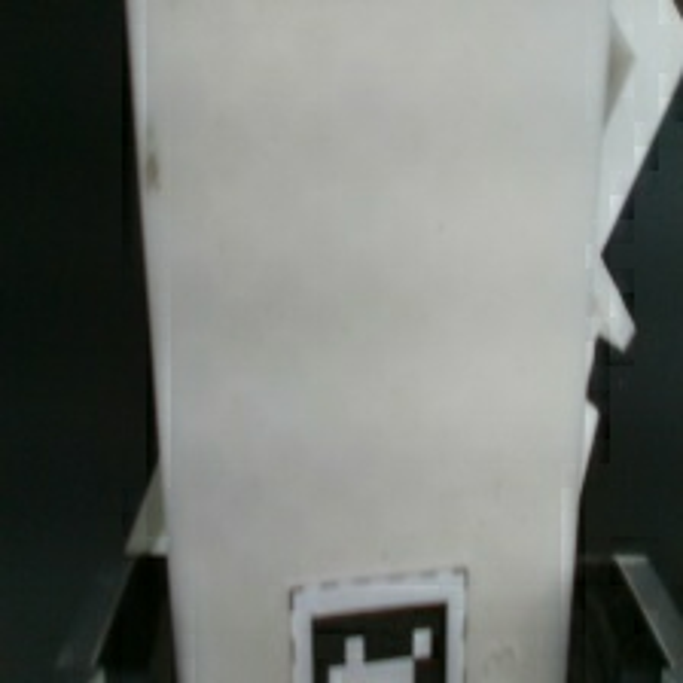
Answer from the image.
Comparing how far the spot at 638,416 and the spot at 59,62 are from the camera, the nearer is the spot at 59,62.
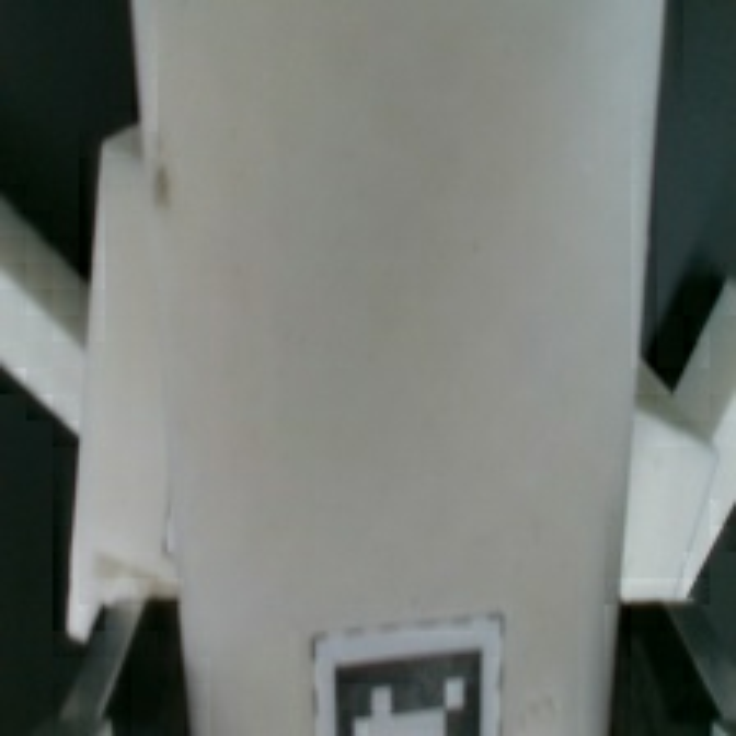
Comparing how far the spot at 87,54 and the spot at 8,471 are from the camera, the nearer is the spot at 87,54.
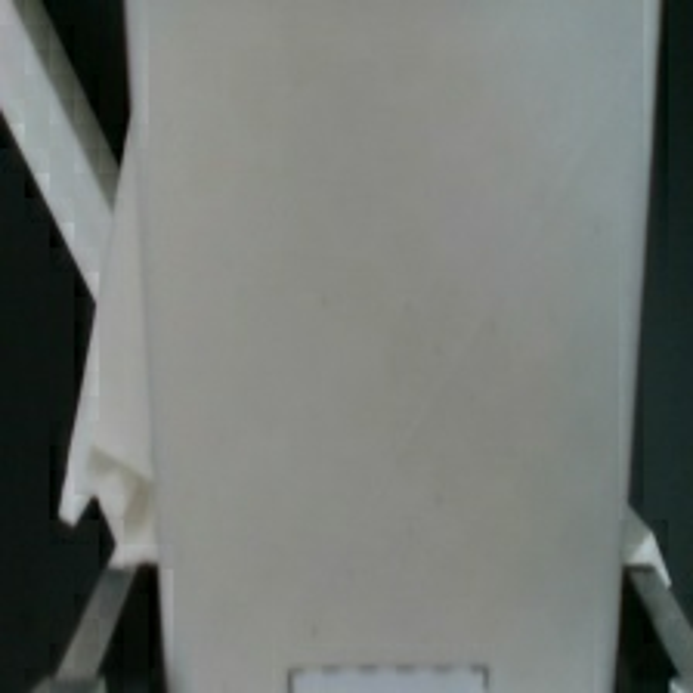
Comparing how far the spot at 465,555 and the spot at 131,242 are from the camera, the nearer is the spot at 465,555.
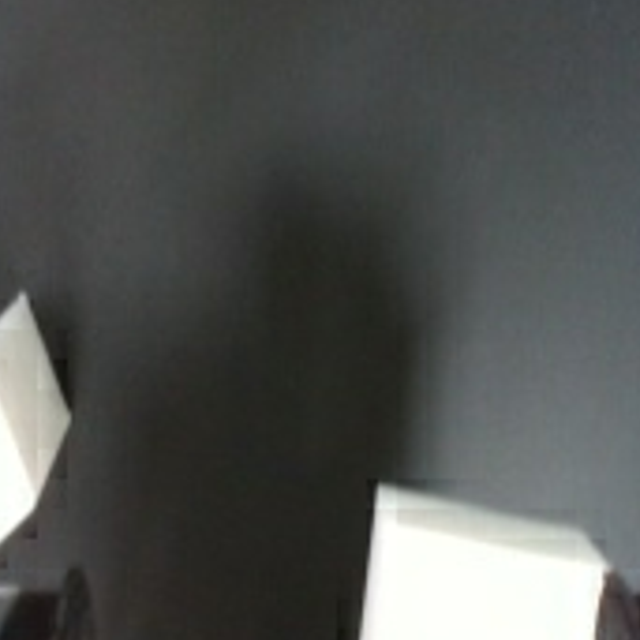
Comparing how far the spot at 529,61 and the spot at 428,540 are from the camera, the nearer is the spot at 428,540.
